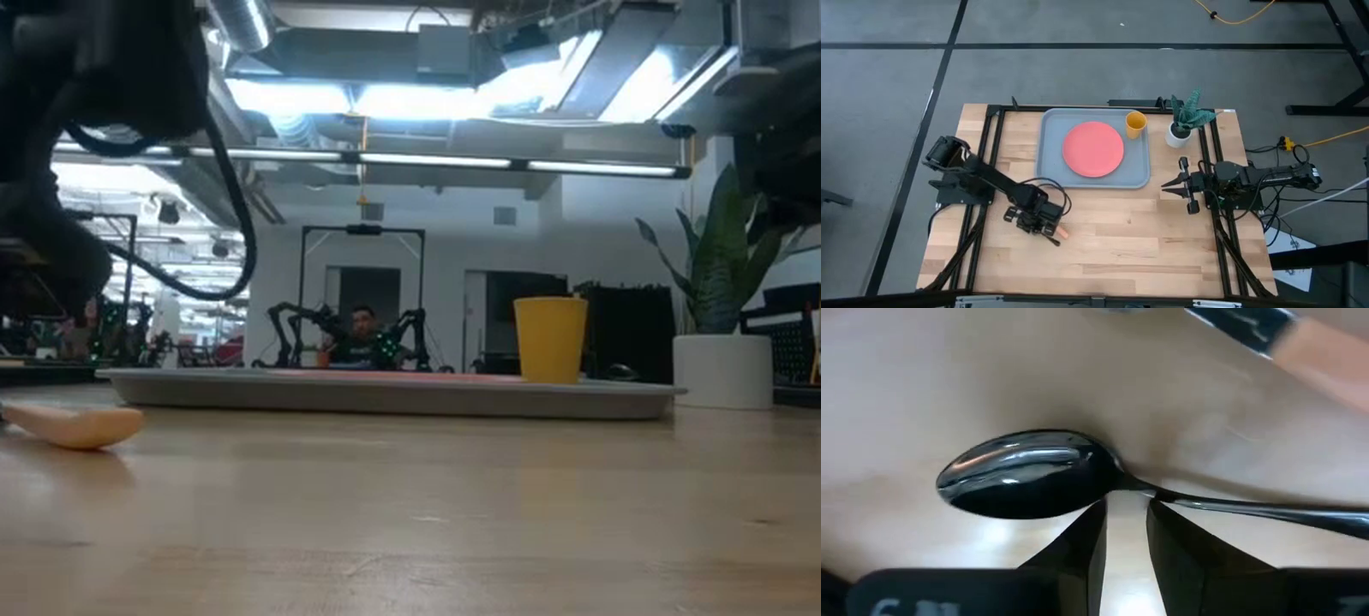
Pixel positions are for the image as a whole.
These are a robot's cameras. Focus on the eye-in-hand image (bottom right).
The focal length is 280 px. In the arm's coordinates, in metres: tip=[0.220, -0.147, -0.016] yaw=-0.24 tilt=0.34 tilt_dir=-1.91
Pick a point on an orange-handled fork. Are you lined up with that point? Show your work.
Orange-handled fork: pixel (1300, 342)
Spot straight below the gripper: (1123, 513)
Gap right in the image ~ 0.036 m
Gap up in the image ~ 0.067 m
Image right, in the arm's axes = (cos(yaw), sin(yaw)) = (cos(-0.24), sin(-0.24)) = (0.971, -0.238)
Image up, in the arm's axes = (-sin(yaw), cos(yaw)) = (0.238, 0.971)
Move = gap right * image right + gap up * image up = 0.036 * (0.971, -0.238) + 0.067 * (0.238, 0.971) = (0.051, 0.056) m
Goal = tip + move = (0.220, -0.147) + (0.051, 0.056) = (0.271, -0.091) m
Distance to move = sqrt(0.051**2 + 0.056**2) = 0.076 m
Lined up (within 0.02 m)? 0.076 >= 0.02, so no
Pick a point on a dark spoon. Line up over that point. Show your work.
Dark spoon: pixel (1027, 475)
Spot straight below the gripper: (1123, 513)
Gap right in the image ~ -0.034 m
Gap up in the image ~ 0.024 m
Image right, in the arm's axes = (cos(yaw), sin(yaw)) = (cos(-0.24), sin(-0.24)) = (0.971, -0.238)
Image up, in the arm's axes = (-sin(yaw), cos(yaw)) = (0.238, 0.971)
Move = gap right * image right + gap up * image up = -0.034 * (0.971, -0.238) + 0.024 * (0.238, 0.971) = (-0.027, 0.031) m
Goal = tip + move = (0.220, -0.147) + (-0.027, 0.031) = (0.193, -0.116) m
Distance to move = sqrt((-0.027)**2 + 0.031**2) = 0.041 m
Lined up already (within 0.02 m)? 0.041 >= 0.02, so no
